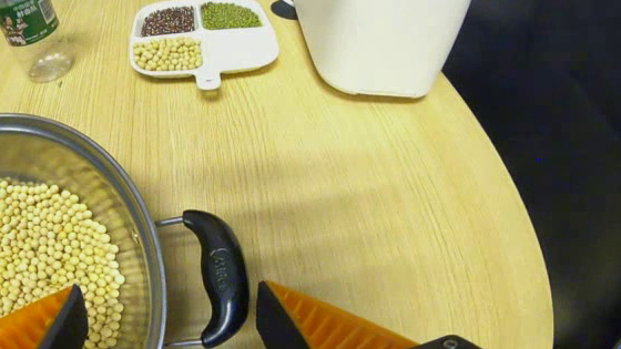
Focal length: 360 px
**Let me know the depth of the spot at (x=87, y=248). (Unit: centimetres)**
Estimated at 20.1 cm.

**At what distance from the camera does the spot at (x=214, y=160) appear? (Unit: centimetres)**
27.3 cm or so.

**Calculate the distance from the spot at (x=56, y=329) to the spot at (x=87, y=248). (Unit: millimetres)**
They're about 131 mm apart.

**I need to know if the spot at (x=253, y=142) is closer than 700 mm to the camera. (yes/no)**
Yes

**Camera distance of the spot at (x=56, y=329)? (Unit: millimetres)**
That's 88 mm.

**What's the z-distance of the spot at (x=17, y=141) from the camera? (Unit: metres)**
I'd say 0.177 m.

